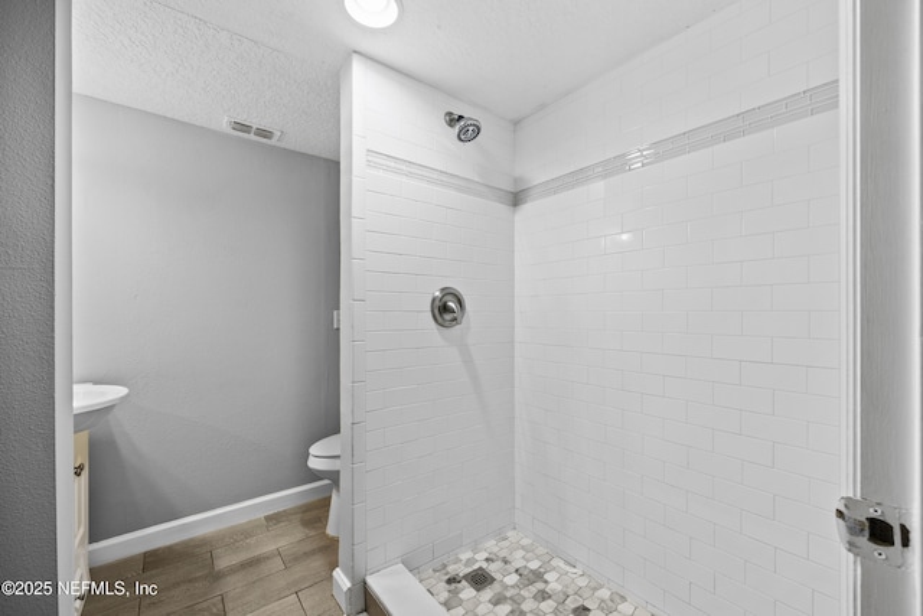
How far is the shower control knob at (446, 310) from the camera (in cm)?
186.3
